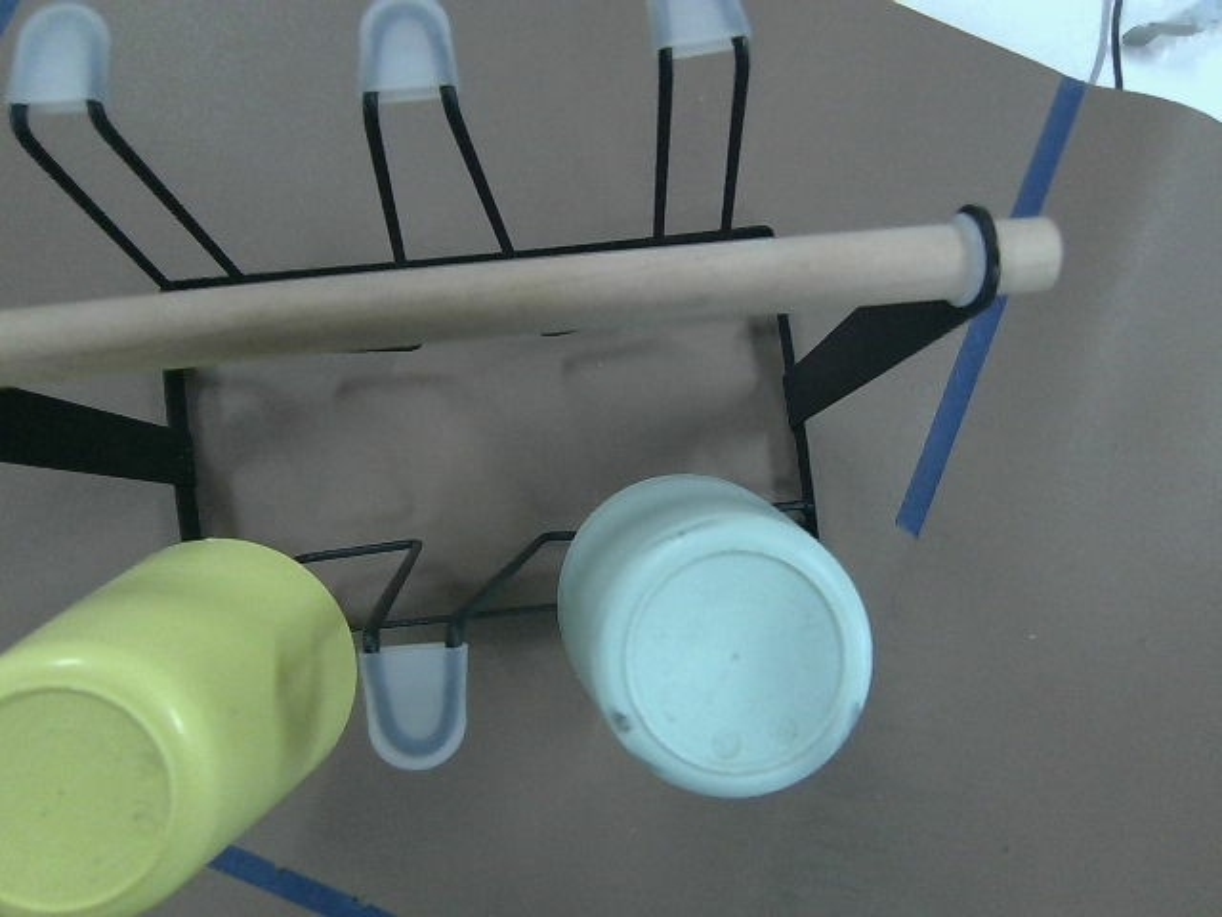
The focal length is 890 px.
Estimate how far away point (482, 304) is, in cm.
15.8
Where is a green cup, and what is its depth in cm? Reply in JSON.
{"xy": [720, 637], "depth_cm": 17.9}
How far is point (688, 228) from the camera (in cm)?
34.5
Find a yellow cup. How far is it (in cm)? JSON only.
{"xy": [161, 726], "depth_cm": 16.9}
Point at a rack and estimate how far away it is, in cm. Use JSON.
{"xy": [833, 367], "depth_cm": 26.5}
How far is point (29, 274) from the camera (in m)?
0.33
